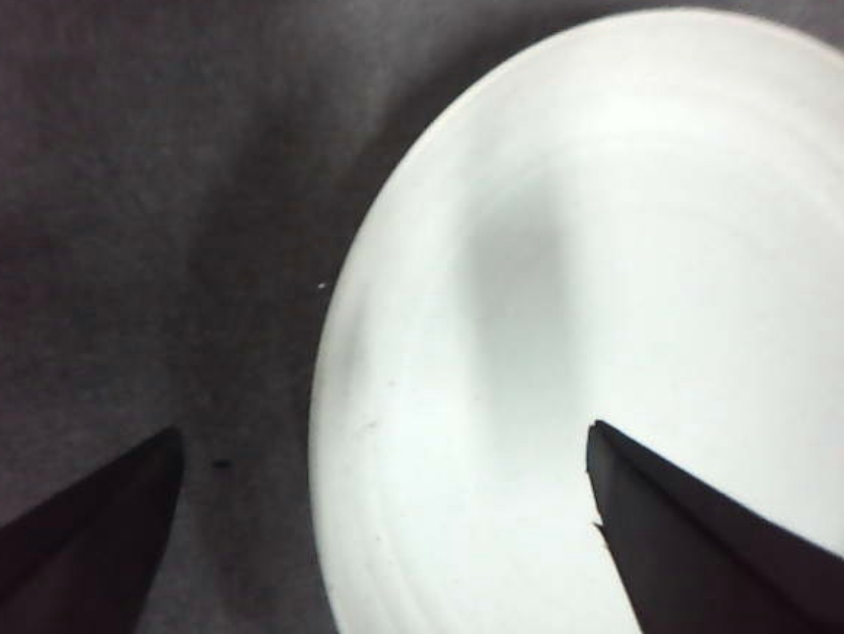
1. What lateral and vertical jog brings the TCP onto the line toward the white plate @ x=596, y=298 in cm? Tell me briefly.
Needs 5.5 centimetres right and 0.5 centimetres up to point at the white plate @ x=596, y=298.
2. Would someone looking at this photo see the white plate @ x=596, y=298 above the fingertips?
Yes.
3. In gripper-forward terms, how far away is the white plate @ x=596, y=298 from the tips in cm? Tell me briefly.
5.9 centimetres from the fingertips.
